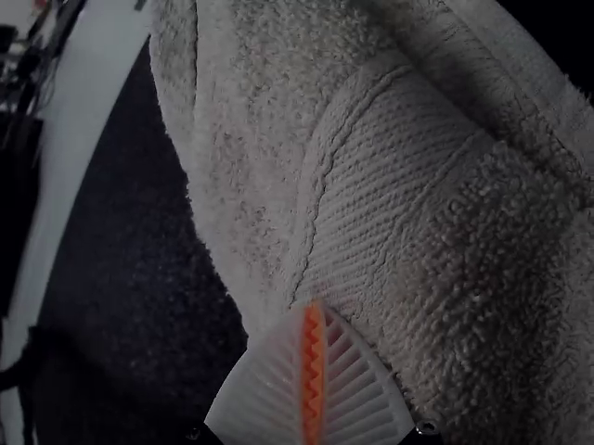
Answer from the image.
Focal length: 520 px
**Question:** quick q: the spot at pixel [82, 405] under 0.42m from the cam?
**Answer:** yes

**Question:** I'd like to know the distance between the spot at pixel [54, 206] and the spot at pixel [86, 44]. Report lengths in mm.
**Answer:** Roughly 318mm in a straight line.

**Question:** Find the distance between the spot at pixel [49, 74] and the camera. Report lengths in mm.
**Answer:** 1023mm or so.

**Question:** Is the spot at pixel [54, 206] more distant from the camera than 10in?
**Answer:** yes

